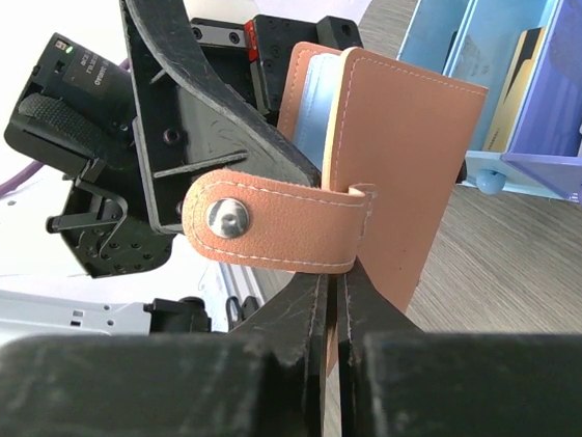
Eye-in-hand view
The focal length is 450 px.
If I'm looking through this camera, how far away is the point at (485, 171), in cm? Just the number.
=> 28.9
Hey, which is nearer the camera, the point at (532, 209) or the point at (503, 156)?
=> point at (503, 156)
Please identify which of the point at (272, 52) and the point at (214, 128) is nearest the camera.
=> point at (214, 128)
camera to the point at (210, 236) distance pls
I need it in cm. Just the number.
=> 10.1
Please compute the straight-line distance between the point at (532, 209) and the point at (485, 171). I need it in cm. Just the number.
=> 4.8
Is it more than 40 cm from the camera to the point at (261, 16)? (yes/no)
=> no
